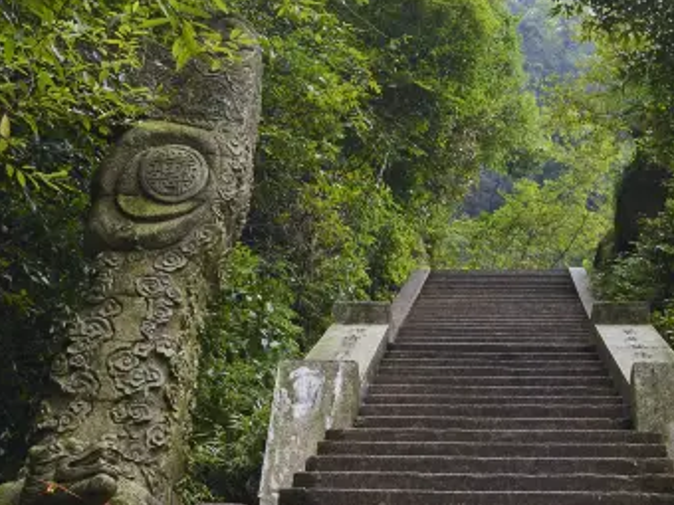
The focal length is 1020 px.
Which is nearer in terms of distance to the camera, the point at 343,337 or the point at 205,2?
the point at 205,2

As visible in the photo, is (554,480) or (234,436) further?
(234,436)

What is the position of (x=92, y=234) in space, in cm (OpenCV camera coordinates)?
(-147, -13, 658)

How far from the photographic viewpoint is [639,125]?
500 inches

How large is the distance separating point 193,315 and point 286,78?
3497mm

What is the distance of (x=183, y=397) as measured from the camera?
6346 millimetres

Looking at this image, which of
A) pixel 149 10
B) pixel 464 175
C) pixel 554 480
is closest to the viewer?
pixel 149 10

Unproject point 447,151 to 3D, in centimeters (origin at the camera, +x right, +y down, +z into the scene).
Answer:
(178, -163, 1617)

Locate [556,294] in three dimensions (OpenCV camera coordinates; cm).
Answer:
(275, 52, 1261)

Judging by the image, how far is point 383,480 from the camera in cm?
616

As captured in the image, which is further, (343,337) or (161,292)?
(343,337)

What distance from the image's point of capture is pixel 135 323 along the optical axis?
248 inches

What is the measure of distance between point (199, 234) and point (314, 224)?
484 centimetres

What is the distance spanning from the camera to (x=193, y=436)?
24.9ft

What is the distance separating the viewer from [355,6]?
15.1 meters

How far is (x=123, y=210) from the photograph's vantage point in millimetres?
6578

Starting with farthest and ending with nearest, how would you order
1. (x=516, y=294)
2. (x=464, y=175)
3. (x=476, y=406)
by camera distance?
(x=464, y=175), (x=516, y=294), (x=476, y=406)

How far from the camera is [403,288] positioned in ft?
40.2

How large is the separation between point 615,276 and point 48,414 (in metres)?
7.83

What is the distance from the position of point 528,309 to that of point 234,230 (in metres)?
5.49

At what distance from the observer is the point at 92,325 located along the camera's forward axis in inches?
249

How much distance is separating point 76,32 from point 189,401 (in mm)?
2855

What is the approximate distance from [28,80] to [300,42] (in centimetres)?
556
